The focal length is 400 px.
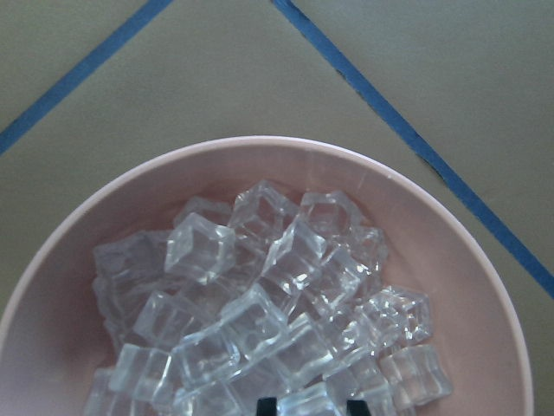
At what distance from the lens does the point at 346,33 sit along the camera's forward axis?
0.25 meters

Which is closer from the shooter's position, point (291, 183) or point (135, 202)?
point (135, 202)

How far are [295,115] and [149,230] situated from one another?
0.381ft

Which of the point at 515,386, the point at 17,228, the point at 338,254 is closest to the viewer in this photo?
the point at 515,386

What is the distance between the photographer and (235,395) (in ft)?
0.59

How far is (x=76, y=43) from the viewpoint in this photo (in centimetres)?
24.7

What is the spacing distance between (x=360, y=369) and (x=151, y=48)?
0.715ft

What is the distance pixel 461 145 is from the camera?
25.3 centimetres

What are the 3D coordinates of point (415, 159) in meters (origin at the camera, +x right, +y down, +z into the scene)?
(0.086, -0.030, 0.251)

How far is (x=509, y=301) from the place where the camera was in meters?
0.15

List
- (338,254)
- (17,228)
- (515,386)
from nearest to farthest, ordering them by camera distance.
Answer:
(515,386), (338,254), (17,228)

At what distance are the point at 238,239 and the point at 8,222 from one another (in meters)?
0.15

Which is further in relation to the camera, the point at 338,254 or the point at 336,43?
the point at 336,43

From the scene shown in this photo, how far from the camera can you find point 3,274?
240 mm

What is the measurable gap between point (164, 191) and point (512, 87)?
0.23 meters

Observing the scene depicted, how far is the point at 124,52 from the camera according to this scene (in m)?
0.25

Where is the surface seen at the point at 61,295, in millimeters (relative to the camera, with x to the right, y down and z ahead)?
(-90, 37, 167)

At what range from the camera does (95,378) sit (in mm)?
196

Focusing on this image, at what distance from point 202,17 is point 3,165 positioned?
15.2 cm

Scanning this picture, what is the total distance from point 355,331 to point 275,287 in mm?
41

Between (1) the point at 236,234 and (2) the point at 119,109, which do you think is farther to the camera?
(2) the point at 119,109

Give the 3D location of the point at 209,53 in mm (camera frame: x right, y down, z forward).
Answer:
(-42, -96, 249)

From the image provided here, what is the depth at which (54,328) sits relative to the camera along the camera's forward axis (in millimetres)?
170
